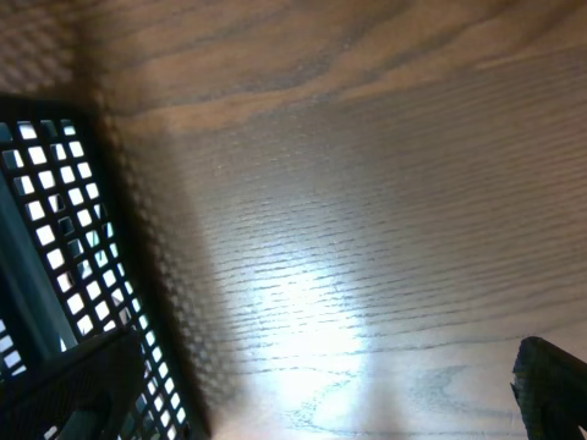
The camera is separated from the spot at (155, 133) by 9.7 in.
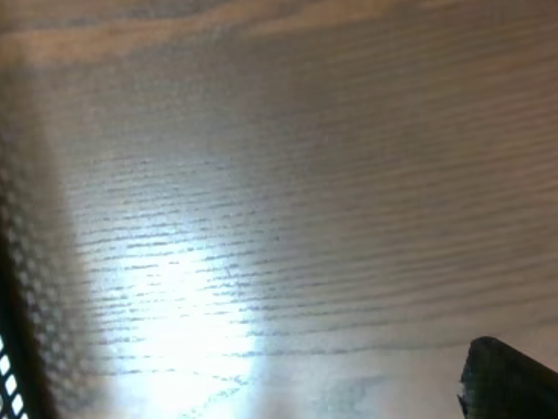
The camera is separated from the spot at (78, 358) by 10.6 in.
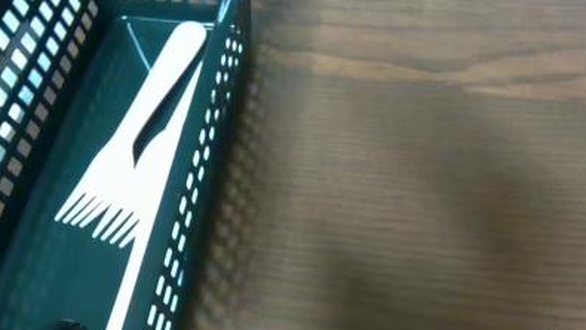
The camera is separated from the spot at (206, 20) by 13.5 in.
